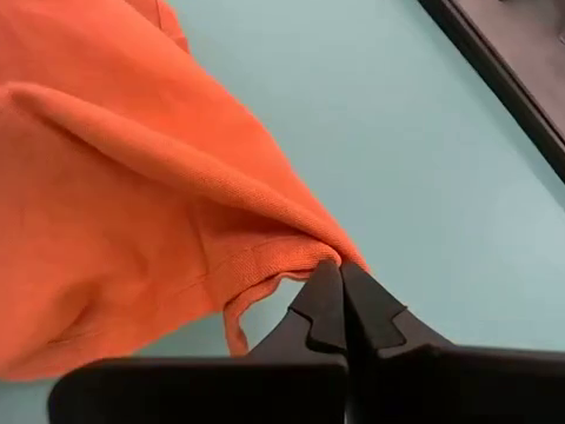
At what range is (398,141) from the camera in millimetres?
293

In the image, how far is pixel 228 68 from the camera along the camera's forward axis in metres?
0.25

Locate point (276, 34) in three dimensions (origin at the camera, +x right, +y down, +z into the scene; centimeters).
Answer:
(-0.4, -13.0, 27.9)

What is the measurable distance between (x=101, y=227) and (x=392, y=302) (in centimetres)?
12.9

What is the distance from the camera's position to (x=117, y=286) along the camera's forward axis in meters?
0.16

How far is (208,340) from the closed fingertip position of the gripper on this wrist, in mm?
100

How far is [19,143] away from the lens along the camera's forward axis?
14.7 cm

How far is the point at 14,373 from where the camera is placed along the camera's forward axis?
5.98 inches

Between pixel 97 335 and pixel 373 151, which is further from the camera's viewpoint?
pixel 373 151

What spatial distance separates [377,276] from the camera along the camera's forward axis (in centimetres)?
24.2

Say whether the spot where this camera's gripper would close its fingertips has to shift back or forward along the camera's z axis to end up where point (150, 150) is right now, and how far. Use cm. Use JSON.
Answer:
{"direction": "forward", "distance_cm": 2.8}

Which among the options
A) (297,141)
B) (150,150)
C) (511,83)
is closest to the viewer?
(150,150)

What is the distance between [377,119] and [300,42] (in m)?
0.08

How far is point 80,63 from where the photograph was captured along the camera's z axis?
0.16 meters

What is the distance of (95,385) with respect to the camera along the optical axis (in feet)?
0.12

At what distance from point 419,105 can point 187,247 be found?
24.4 cm

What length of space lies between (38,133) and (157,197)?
4.9 cm

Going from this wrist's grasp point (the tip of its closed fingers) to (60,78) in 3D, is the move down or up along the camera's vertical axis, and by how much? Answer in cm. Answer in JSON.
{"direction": "up", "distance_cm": 7.5}

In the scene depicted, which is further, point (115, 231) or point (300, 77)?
point (300, 77)

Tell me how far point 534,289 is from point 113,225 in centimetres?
31.1

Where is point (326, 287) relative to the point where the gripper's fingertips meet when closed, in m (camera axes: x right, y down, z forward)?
(-0.004, -0.002, -0.024)

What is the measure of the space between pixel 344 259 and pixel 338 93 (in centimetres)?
19.2

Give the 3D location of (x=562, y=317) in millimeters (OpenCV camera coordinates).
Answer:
(227, 85, 299)

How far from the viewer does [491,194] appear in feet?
1.04

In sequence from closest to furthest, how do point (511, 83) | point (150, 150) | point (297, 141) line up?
point (150, 150) → point (297, 141) → point (511, 83)

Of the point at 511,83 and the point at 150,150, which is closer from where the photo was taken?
the point at 150,150

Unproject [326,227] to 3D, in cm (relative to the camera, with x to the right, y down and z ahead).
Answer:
(1.5, 0.5, 12.6)
